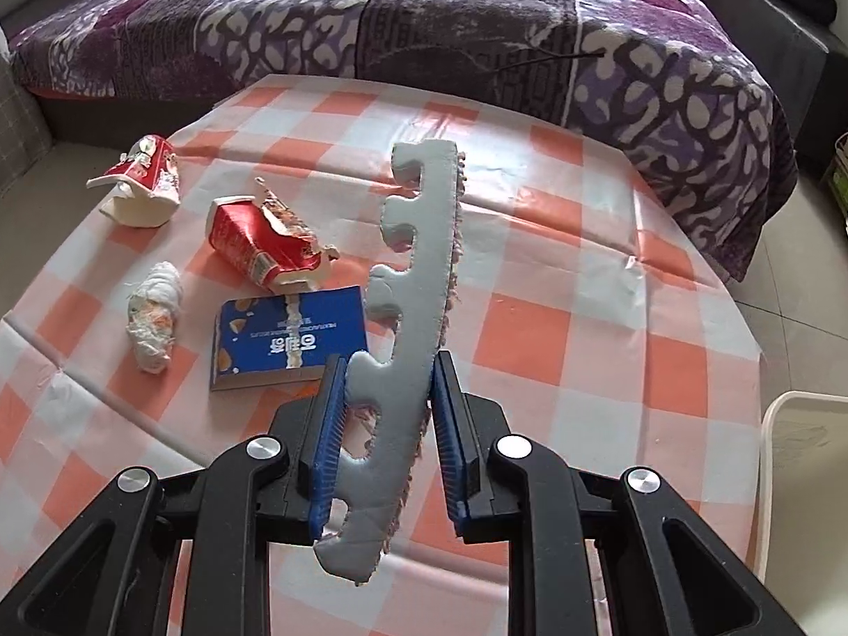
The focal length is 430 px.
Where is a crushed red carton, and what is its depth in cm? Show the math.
Position in the image: (257, 233)
Opposite edges: (240, 270), (294, 213)
Span in the image = √((294 - 240)² + (270 - 213)²) = 79 px
True span ≈ 5.4 cm
Depth = focal length · true span / span in the image = 430 · 5.4 / 79 = 29.4 cm
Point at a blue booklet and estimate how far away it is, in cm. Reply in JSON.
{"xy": [269, 340], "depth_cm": 25.1}
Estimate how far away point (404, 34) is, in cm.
46.1
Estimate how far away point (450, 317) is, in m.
0.276
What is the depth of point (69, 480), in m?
0.201
